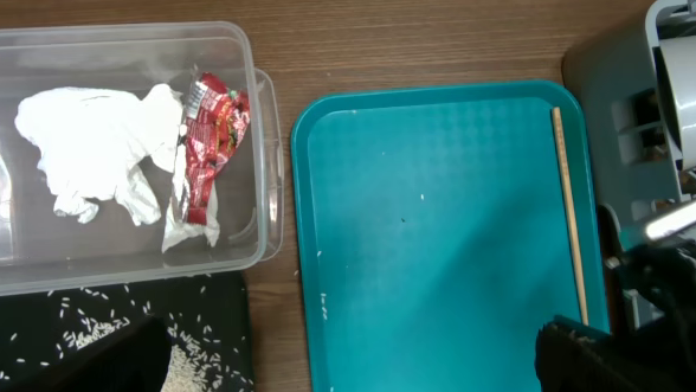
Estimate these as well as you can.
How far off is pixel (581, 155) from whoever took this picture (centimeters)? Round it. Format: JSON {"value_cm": 39}
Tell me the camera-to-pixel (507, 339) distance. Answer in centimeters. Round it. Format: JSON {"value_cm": 39}
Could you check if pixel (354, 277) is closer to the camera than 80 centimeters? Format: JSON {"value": true}
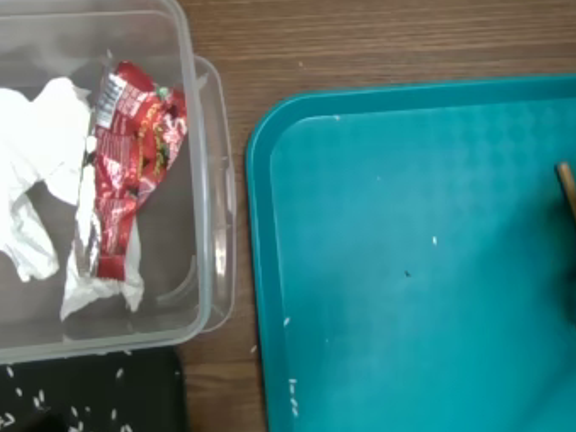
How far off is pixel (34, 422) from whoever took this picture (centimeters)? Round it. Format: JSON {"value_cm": 9}
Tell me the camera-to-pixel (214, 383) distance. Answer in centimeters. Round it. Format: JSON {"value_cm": 38}
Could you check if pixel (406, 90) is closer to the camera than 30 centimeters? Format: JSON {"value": false}
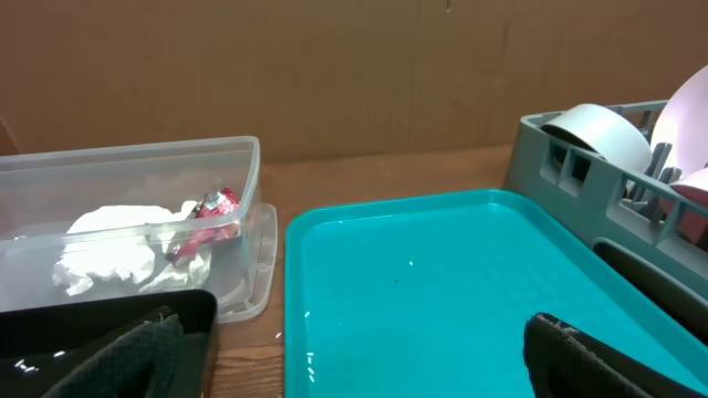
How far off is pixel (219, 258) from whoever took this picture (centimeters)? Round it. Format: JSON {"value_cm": 29}
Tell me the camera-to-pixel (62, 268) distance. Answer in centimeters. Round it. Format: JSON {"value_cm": 26}
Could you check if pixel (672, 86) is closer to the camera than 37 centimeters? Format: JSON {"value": false}
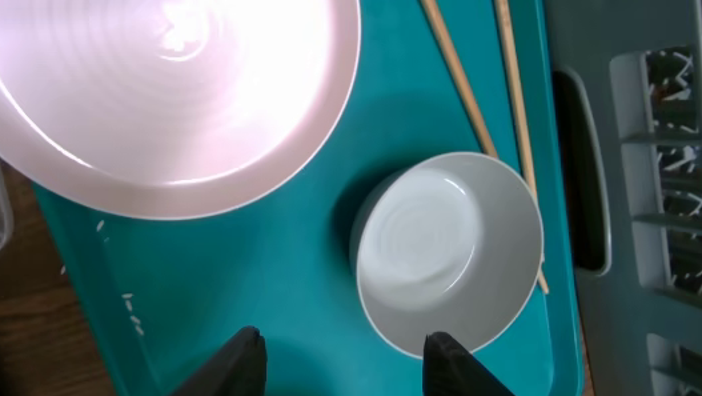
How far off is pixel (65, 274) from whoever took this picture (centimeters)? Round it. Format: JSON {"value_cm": 23}
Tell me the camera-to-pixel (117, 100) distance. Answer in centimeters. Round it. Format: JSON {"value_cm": 21}
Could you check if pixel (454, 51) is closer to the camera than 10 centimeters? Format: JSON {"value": false}
